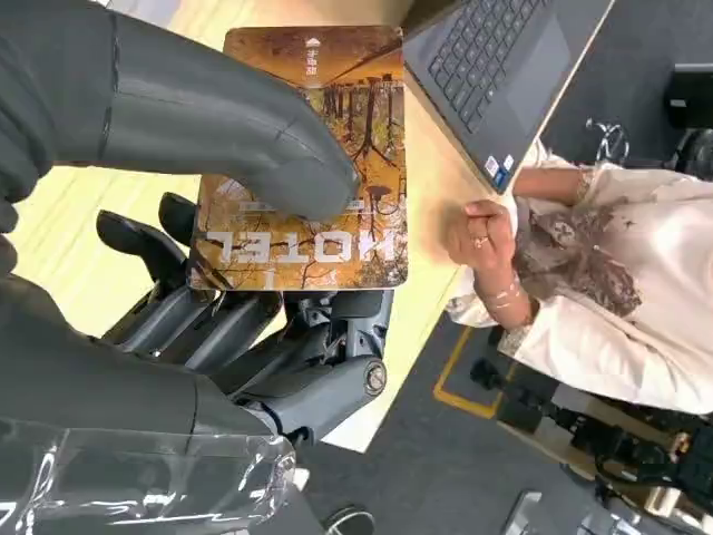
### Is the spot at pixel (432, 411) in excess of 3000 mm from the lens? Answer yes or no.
No.

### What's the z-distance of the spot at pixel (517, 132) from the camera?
Around 586 mm.

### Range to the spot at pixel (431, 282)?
Around 589 mm.

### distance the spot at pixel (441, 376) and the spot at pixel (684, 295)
Around 1471 mm.

